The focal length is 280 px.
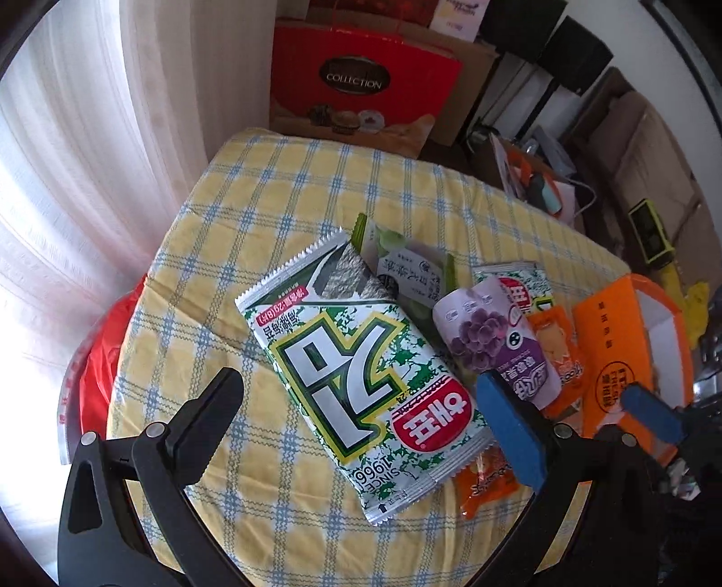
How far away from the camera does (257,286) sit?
0.16 m

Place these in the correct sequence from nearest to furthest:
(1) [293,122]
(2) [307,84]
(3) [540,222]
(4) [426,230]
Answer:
(4) [426,230], (3) [540,222], (2) [307,84], (1) [293,122]

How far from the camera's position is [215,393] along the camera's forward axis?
82mm

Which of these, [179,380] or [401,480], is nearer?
[401,480]

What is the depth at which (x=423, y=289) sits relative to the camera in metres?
0.17

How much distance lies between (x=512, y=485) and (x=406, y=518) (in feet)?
0.25

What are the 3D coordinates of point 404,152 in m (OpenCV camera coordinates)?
(0.092, -0.276, 0.504)

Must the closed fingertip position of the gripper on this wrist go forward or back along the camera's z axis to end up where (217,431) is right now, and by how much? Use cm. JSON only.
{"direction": "back", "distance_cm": 5.3}

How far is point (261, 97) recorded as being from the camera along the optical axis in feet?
0.95

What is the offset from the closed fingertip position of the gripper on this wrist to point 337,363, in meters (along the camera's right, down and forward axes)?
(-0.010, 0.000, 0.001)

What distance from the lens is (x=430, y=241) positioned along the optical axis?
20.3cm

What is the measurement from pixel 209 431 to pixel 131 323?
0.412ft

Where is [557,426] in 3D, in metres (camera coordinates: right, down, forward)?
(0.062, 0.042, 0.063)

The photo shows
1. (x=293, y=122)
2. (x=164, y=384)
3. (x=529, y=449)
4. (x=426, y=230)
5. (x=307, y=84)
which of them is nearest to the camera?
(x=529, y=449)

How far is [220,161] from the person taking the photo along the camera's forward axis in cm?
20.3

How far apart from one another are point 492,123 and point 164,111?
100.5 centimetres

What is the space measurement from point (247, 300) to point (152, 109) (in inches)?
6.38

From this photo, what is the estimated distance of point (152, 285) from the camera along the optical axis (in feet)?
0.49

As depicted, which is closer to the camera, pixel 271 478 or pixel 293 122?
pixel 271 478

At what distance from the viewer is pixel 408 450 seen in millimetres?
110

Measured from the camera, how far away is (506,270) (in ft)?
0.66

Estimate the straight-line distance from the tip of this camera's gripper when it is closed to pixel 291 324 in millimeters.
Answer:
41

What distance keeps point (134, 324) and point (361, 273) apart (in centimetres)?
15.3

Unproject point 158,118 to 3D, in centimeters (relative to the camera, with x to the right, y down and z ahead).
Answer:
(-14.8, -12.8, 13.6)

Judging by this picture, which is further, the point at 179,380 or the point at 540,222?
the point at 540,222

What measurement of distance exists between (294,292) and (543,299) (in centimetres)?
19.0

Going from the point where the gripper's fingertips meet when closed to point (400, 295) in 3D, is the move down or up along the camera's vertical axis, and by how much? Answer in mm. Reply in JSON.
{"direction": "up", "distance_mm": 32}
